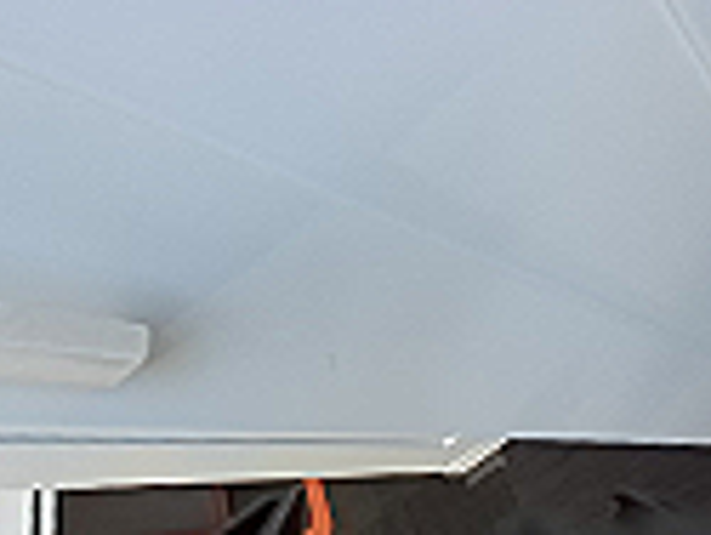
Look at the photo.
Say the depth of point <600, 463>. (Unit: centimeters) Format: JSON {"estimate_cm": 82.4}
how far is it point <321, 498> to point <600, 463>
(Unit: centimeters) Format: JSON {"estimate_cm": 76.9}
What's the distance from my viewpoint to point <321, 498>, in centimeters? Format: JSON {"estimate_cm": 132.7}
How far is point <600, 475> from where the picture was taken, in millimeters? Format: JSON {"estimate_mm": 820}
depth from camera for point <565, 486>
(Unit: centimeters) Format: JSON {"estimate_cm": 85.8}
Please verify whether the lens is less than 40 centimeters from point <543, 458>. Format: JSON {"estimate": false}
